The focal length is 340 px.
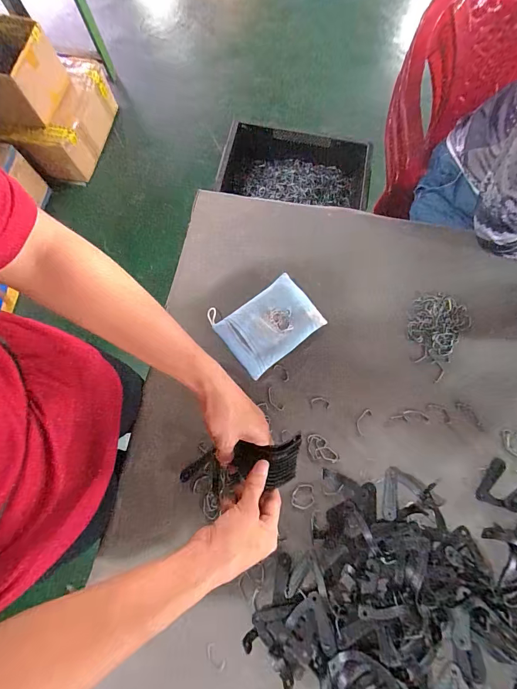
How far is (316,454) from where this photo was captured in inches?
22.58

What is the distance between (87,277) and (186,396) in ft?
1.047

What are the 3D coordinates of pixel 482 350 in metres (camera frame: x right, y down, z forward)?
(0.401, 0.009, 0.611)

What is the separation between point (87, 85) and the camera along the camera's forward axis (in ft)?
4.387

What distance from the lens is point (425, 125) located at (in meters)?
1.037

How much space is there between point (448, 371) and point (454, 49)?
89.5cm

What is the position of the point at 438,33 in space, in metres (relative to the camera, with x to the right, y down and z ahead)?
(0.459, -0.795, 0.818)

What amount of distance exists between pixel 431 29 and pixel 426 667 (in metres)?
1.272

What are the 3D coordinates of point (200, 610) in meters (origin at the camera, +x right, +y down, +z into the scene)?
(-0.085, 0.391, 0.534)

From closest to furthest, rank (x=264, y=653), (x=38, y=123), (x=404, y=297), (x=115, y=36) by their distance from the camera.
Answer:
1. (x=264, y=653)
2. (x=404, y=297)
3. (x=38, y=123)
4. (x=115, y=36)

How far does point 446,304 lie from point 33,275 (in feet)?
2.064

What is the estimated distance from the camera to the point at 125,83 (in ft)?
5.788

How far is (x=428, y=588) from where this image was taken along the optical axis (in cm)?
51.0

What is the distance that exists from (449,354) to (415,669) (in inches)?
17.74

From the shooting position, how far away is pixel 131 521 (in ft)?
1.778

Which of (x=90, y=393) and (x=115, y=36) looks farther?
(x=115, y=36)

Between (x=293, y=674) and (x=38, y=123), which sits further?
(x=38, y=123)

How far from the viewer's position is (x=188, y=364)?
1.128 ft

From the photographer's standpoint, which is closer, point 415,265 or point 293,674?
point 293,674

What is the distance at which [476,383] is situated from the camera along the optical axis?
23.42 inches

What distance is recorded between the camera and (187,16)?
1841 mm

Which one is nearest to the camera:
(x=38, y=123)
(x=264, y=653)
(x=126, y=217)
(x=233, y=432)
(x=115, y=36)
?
(x=233, y=432)

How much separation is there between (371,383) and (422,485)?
0.171m
